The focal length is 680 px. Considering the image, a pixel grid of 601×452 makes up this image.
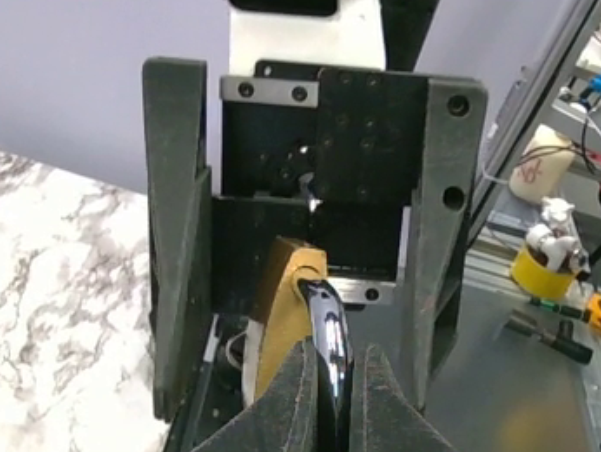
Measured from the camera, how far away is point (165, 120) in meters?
0.24

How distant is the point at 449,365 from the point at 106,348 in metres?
0.41

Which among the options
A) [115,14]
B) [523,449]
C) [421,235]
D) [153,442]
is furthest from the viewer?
[115,14]

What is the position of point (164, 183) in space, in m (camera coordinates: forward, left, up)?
(0.236, 0.045, 0.014)

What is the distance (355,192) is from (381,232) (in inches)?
0.96

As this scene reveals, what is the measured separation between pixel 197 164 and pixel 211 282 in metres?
0.05

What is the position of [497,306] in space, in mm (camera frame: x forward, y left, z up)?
(963, -287, -117)

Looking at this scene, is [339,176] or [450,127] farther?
[339,176]

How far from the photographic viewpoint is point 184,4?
2.652ft

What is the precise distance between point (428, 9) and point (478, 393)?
0.62 metres

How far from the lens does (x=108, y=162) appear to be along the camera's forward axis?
3.141 ft

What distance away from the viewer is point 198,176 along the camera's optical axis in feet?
0.79

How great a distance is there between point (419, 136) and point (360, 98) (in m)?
0.03

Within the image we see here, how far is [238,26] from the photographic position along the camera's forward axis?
267 millimetres

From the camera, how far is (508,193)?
1.20 m

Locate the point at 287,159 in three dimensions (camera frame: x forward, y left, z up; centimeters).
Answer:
(27.1, 0.5, 2.6)

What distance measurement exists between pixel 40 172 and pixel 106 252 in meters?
0.16

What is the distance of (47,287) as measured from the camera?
2.533ft

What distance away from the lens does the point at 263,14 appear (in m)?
0.27

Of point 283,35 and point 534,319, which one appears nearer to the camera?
point 283,35

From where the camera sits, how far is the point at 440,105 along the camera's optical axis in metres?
0.24

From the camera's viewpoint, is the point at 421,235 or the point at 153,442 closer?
the point at 421,235

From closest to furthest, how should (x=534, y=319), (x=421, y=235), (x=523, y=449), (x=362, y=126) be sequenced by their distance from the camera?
(x=421, y=235) → (x=362, y=126) → (x=523, y=449) → (x=534, y=319)
